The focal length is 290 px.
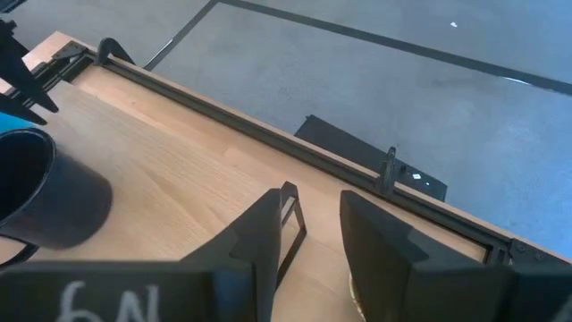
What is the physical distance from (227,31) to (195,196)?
1.848 metres

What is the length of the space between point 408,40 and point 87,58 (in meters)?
1.589

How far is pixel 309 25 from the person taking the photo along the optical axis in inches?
72.12

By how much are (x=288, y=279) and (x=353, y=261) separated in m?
0.329

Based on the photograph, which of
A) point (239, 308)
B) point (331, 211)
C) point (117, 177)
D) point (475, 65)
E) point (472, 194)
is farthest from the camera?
point (475, 65)

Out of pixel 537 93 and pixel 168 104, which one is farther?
pixel 537 93

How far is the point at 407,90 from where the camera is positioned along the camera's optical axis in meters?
1.488

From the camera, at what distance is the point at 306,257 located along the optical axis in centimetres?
40.3

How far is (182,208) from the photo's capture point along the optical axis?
30.5 cm

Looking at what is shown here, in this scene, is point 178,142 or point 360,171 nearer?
point 178,142

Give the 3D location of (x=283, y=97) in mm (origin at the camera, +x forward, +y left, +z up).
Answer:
(1572, 13, 341)

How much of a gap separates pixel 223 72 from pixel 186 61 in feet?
0.941

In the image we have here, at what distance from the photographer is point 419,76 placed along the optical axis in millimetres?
1519

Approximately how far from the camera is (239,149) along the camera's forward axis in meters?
0.509

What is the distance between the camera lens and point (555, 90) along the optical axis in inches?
53.51

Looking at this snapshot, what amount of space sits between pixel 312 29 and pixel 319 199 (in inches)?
63.93

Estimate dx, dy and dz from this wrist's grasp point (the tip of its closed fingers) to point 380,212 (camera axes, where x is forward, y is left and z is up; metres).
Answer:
(-0.024, -0.017, 0.003)

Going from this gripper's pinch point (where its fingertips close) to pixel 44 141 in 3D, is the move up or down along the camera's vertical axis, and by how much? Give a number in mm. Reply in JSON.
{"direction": "up", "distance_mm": 36}

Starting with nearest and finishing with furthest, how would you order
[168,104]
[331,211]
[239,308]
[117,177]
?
1. [239,308]
2. [117,177]
3. [331,211]
4. [168,104]

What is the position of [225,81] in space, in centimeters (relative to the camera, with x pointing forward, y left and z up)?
(167.9, 35.0, 45.8)

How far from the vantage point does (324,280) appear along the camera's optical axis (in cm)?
38.4

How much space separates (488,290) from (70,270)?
54mm

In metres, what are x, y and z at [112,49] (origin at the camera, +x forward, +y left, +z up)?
(0.692, 0.418, 0.268)

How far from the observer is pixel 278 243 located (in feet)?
0.315

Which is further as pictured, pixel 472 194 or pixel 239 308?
pixel 472 194

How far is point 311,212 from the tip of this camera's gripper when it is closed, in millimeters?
330

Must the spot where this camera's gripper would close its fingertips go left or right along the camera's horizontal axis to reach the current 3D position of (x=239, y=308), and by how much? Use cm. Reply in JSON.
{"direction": "left", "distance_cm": 1.9}
